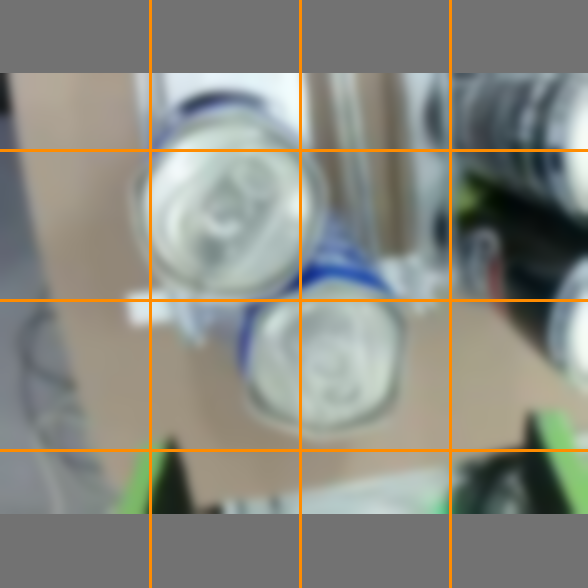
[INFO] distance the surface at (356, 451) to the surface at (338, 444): 1.2 centimeters.
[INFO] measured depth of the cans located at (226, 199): 16.1 centimeters.
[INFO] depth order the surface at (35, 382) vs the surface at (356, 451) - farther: The surface at (35, 382).
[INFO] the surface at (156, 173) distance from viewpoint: 15.7 centimeters.
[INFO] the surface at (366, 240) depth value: 31.5 centimeters.
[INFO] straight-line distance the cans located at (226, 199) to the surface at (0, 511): 153.2 centimeters.
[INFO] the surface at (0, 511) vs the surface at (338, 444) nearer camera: The surface at (338, 444).
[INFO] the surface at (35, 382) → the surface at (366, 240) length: 116.3 centimeters.
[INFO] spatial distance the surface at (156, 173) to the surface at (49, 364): 123.5 centimeters.
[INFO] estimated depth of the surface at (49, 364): 127.6 centimeters.
